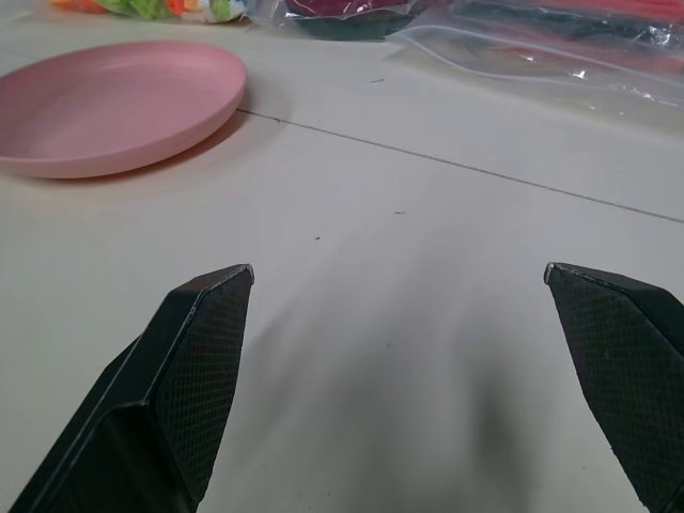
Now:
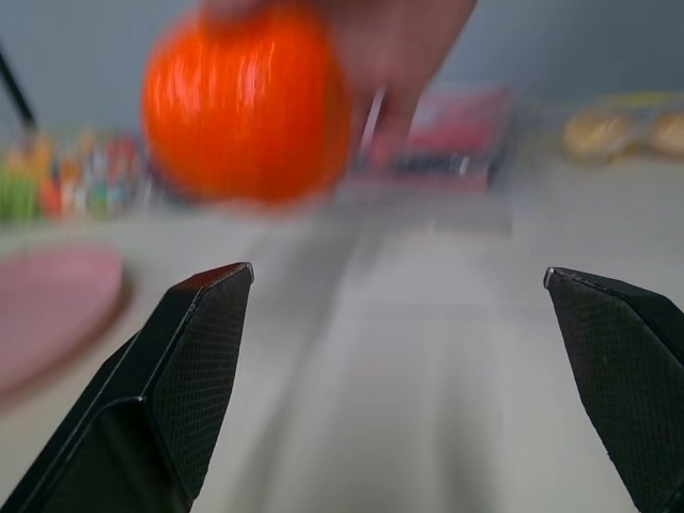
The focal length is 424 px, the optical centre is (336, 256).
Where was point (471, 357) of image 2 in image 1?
[620, 250]
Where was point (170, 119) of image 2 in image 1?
out of view
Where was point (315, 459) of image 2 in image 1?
[428, 294]
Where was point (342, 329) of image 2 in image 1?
[473, 185]
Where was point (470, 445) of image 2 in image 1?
hidden
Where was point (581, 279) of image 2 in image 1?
on the gripper
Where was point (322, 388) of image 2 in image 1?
[443, 233]
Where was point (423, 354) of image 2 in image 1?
[563, 232]
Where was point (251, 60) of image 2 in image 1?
out of view
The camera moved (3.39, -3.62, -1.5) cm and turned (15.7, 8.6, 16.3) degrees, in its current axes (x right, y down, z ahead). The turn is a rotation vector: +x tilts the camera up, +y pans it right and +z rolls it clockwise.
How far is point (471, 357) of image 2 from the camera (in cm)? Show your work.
In image 1: (620, 250)
Lens distortion: small
Without the rotation = (620, 250) rotated by (-15.7, -8.6, -16.3) degrees = (542, 296)
Parallax in x = 542 - 471 = 71 px
Pixels from centre = 542 - 336 = 206 px
Depth = (focal length · move right - pixels from centre · move ahead) / parallax = (424 · 3.39 - 206 · (-1.5)) / 71 = (1437.36 - (-309)) / 71 = 1746.36 / 71 = 24.6 cm
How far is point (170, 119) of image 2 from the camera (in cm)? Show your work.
In image 1: out of view, so can't triangulate
Depth by eye ≈ 12.0 cm
